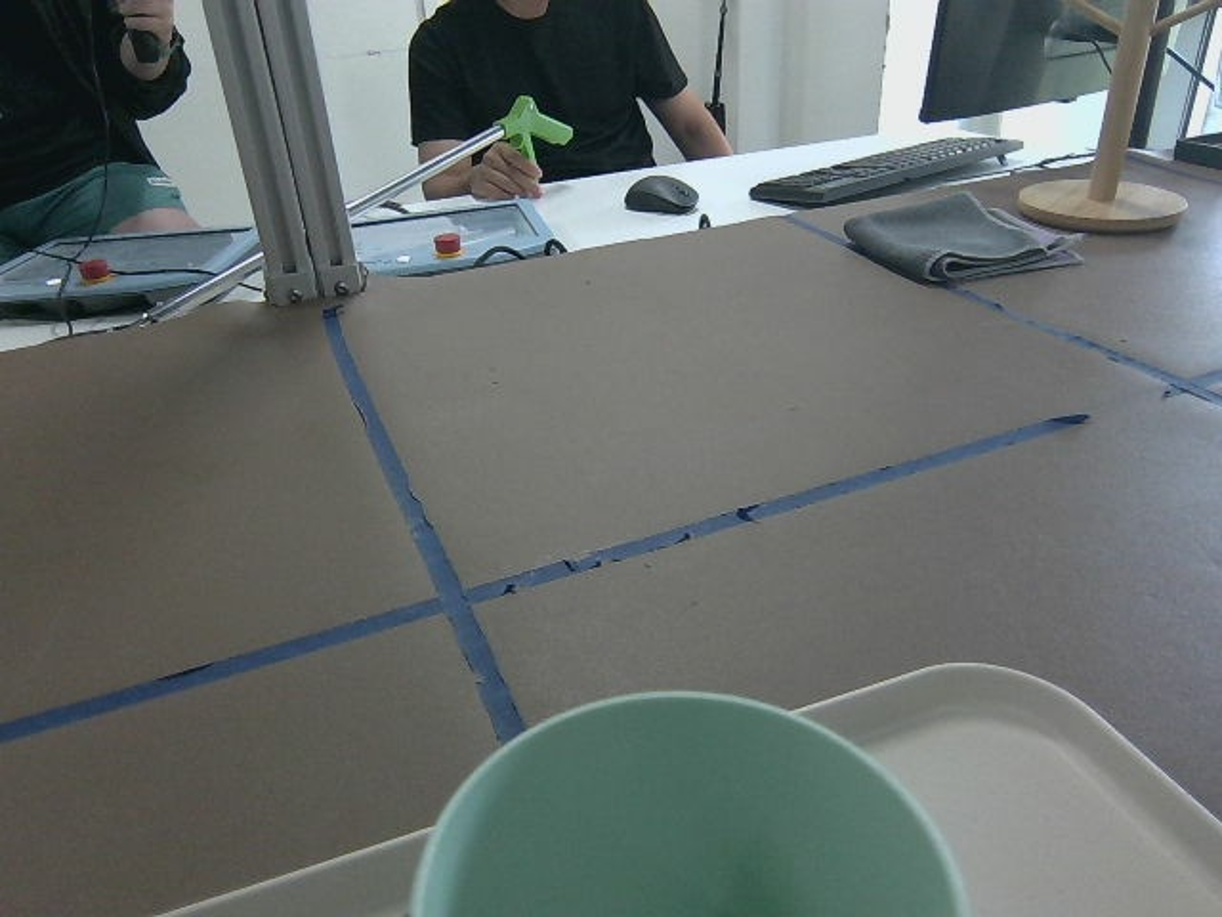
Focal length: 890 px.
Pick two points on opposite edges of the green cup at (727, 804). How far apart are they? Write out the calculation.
Actual span ≈ 8.4 cm
Edges: (449, 804), (913, 804)
Span in pixels = 913 − 449 = 464 px
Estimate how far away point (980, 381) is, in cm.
48.4
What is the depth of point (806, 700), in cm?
28.9
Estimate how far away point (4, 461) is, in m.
0.460
